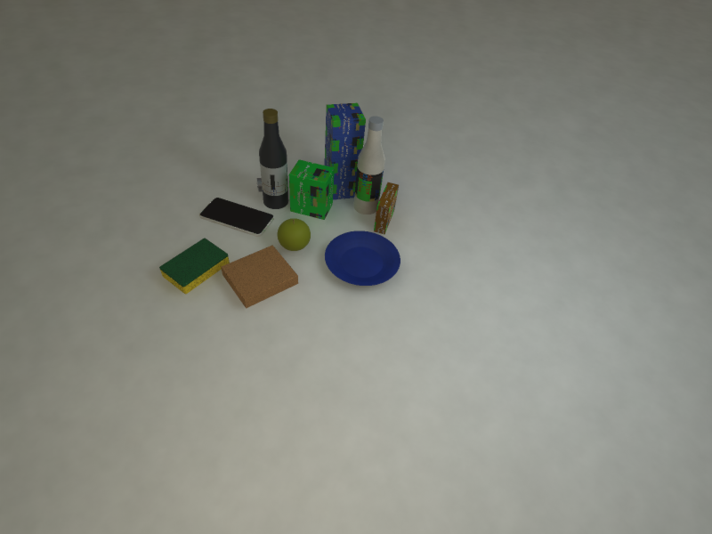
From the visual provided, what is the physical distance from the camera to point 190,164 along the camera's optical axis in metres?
1.17

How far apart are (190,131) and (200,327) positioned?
675 millimetres

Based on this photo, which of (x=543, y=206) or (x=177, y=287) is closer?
(x=177, y=287)

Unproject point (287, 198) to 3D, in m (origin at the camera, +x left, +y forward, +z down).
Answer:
(0.162, 1.085, -0.164)

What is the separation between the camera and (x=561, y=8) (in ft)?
7.40

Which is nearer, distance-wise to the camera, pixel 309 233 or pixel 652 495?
pixel 652 495

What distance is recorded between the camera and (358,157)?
3.311 feet

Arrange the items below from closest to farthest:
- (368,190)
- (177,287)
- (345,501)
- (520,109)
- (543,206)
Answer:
(345,501) < (177,287) < (368,190) < (543,206) < (520,109)

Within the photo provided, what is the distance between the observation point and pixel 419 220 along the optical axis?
43.00 inches

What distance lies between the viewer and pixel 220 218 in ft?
3.38

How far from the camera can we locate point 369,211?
3.559ft

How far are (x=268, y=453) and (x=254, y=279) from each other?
334mm

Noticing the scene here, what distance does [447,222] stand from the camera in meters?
1.09

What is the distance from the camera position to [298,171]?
3.307 ft

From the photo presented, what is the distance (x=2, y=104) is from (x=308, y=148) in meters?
0.88

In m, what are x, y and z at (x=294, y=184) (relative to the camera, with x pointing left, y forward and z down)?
(0.137, 1.016, -0.183)

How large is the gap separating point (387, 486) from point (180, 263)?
56.2cm
